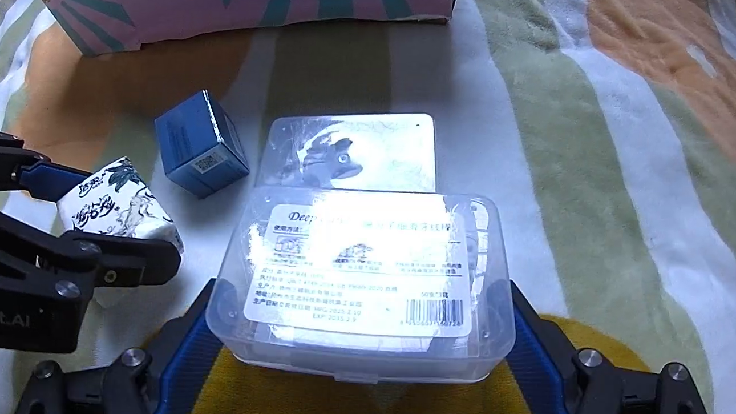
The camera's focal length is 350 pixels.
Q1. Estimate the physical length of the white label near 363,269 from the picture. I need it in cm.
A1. 6

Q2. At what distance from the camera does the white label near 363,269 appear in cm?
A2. 9

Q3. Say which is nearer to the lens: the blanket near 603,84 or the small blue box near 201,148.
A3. small blue box

